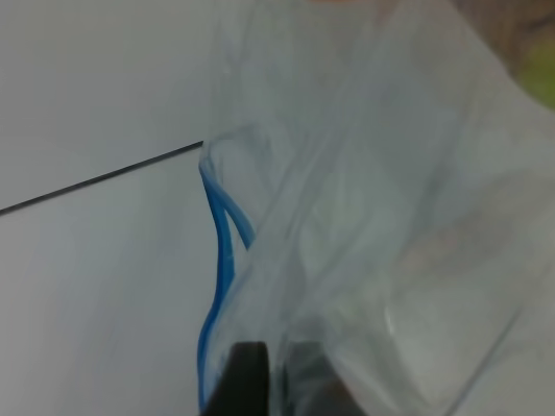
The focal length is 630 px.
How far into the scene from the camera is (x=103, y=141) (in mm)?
500

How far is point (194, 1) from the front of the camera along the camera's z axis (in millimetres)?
479

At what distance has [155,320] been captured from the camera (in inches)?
22.35

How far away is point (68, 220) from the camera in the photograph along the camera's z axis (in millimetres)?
512

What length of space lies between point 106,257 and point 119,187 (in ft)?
0.203

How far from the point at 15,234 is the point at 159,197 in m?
0.117

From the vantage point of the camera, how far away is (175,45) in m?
0.489

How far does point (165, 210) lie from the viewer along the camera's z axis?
54.2cm

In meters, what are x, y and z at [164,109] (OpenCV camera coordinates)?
(-0.090, -0.078, 0.505)

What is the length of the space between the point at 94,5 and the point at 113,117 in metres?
0.082

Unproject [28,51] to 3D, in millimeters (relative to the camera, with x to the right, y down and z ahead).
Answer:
(-180, -113, 462)

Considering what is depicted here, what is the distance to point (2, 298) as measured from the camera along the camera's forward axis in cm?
51.3

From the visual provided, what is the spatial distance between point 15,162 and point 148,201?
108 millimetres

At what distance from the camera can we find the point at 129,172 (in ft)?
1.705

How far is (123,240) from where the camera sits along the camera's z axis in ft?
1.753

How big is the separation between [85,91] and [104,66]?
0.024m

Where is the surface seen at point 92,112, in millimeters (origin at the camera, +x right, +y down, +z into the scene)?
(-142, -74, 489)

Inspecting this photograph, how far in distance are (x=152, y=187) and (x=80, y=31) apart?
0.134 metres
